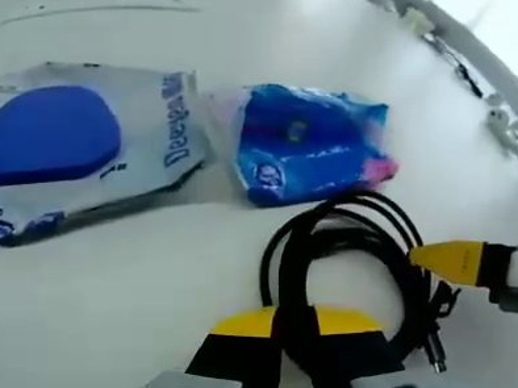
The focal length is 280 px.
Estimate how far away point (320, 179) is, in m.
0.184
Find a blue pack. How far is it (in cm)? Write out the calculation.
Pixel: (303, 144)
Opposite edges: (296, 88), (312, 200)
Apparent span = √((312 − 296)² + (200 − 88)²) = 113 px
True span ≈ 7.3 cm
Depth = focal length × true span / apparent span = 280 × 7.3 / 113 = 18.1 cm
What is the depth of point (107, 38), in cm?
20.0
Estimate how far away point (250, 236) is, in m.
0.148
